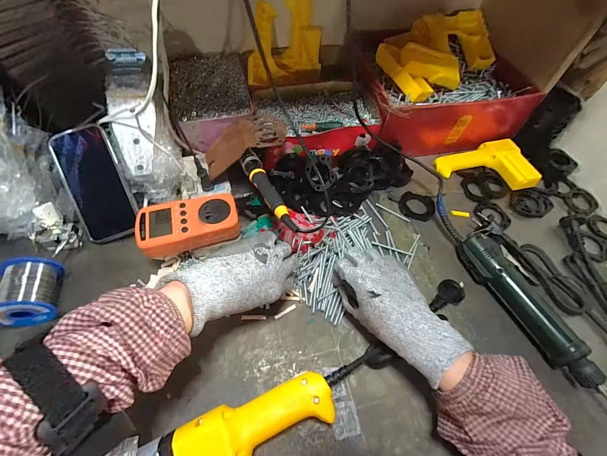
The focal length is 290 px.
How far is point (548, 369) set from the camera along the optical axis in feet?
1.194

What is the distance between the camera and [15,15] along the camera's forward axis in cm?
39.7

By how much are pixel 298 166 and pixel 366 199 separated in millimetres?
127

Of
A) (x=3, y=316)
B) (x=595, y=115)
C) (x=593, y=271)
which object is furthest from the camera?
(x=595, y=115)

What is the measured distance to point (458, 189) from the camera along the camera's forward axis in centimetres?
52.8

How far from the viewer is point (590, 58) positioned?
1.559 ft

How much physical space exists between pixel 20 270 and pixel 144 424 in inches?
9.39

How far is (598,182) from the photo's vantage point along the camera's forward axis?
20.24 inches

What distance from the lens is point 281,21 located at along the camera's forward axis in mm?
563

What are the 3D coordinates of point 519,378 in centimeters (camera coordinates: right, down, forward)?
(19.5, 13.6, 26.5)

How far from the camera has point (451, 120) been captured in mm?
512

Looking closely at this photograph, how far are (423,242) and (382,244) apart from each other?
0.068m

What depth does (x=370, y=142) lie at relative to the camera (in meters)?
0.510

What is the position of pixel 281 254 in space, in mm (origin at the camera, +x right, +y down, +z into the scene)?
(-26, 31, 344)

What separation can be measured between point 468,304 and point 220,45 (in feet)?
2.068

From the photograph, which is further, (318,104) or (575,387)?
(318,104)

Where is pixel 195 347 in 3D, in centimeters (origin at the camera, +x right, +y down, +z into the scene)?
(-13.3, 14.7, 36.1)

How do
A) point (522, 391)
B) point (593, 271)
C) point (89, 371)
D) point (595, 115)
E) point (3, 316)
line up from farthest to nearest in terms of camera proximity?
point (595, 115) > point (593, 271) > point (3, 316) > point (522, 391) > point (89, 371)

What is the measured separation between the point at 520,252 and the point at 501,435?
11.03 inches

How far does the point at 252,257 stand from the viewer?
1.049 ft

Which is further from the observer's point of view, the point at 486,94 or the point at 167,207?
the point at 486,94

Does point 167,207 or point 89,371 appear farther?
point 167,207

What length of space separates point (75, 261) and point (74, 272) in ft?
0.056
